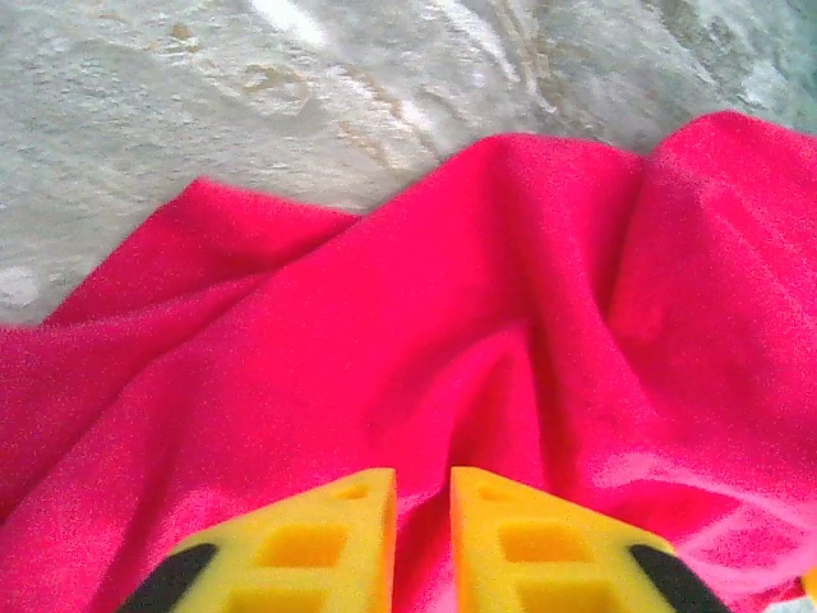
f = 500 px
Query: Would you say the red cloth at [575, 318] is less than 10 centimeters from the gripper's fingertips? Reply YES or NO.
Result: YES
